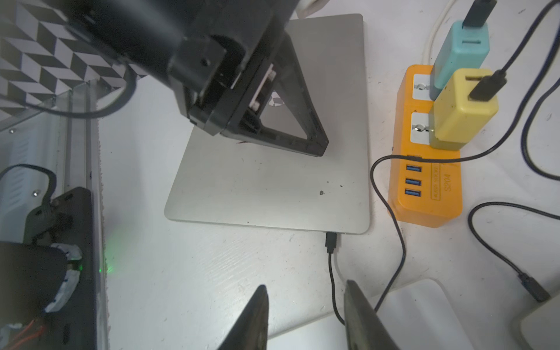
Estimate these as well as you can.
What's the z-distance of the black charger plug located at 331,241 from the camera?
0.181m.

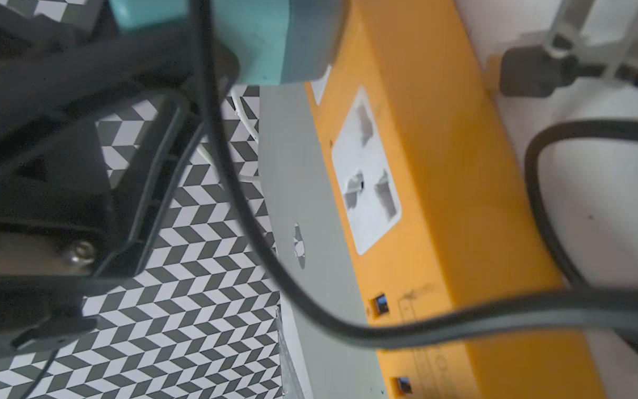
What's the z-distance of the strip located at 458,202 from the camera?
0.072m.

